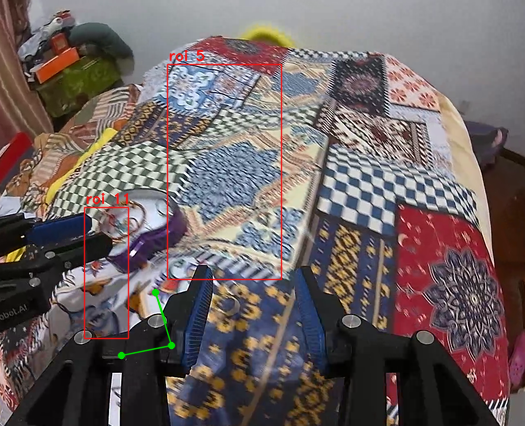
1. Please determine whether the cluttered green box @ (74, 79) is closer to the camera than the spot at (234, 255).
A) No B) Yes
A
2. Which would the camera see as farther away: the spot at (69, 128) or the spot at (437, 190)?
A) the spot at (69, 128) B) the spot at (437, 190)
A
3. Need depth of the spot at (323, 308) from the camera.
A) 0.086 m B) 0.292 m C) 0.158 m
A
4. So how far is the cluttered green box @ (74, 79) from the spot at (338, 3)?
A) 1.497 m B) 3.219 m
A
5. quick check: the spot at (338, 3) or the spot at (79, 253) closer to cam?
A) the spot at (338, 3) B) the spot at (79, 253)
B
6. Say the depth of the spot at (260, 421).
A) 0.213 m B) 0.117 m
B
